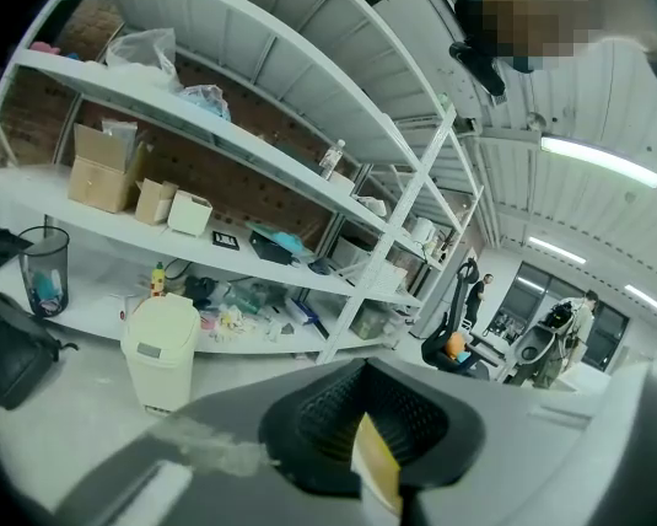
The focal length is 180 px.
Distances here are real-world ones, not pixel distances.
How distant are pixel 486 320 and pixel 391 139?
16.444 feet

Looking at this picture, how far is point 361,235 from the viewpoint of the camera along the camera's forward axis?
1.700 m

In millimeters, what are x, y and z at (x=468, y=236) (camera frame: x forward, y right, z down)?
(3130, 2856, -561)

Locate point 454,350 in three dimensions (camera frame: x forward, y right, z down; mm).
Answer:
(1008, 843, 611)

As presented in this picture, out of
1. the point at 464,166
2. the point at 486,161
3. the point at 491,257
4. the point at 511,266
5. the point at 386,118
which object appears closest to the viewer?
the point at 386,118

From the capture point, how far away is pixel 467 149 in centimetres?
163.7

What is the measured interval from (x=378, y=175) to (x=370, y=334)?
1.279 metres

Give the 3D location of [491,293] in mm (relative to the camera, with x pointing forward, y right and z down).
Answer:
(3590, 4119, 786)

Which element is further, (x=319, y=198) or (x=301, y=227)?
(x=301, y=227)

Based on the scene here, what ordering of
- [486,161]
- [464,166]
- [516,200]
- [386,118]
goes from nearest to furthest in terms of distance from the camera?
1. [386,118]
2. [464,166]
3. [486,161]
4. [516,200]

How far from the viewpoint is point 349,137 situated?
1.016 meters

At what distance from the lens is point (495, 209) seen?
2.578 meters

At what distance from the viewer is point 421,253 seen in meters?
1.250

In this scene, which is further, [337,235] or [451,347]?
[337,235]

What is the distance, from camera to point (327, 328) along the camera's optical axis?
1340mm

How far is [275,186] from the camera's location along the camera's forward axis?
3.967 ft

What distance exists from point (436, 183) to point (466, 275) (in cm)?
119.6

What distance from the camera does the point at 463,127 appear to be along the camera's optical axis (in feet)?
4.696

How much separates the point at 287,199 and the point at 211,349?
40.13 inches

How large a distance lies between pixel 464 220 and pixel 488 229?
264.4cm

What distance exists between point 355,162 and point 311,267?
91.5cm

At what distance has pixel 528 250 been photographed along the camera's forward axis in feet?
9.708
